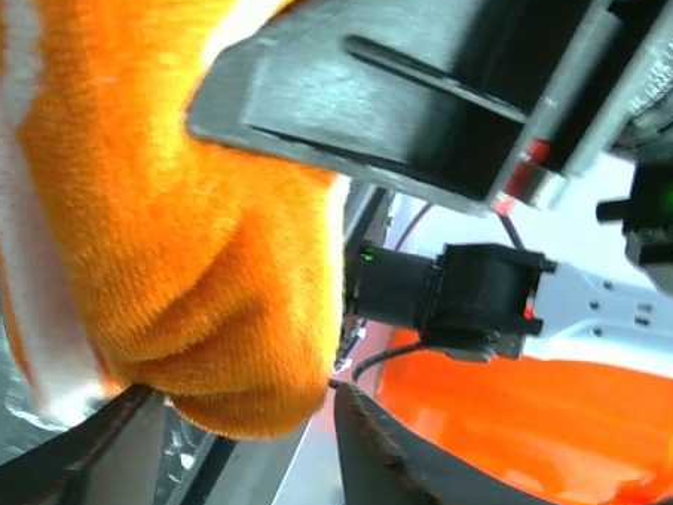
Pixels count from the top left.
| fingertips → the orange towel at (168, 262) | 0.052 m. |
